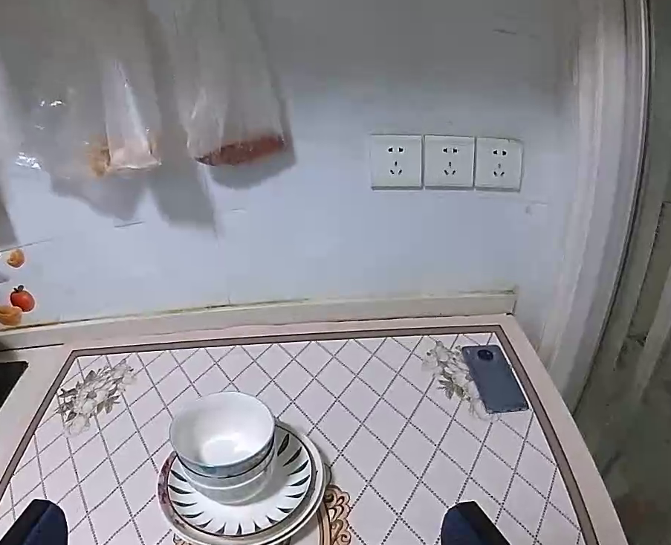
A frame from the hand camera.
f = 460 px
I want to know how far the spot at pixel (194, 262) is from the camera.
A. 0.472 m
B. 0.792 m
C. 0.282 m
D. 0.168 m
B. 0.792 m
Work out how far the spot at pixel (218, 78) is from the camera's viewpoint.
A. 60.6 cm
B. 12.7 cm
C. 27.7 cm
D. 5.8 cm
A. 60.6 cm
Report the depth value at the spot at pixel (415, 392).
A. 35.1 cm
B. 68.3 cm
B. 68.3 cm
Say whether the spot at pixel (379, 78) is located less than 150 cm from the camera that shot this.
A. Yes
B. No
A. Yes
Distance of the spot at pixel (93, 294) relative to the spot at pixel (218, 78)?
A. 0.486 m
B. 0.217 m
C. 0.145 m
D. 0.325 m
A. 0.486 m
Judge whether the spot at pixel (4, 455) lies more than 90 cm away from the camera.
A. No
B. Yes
A. No
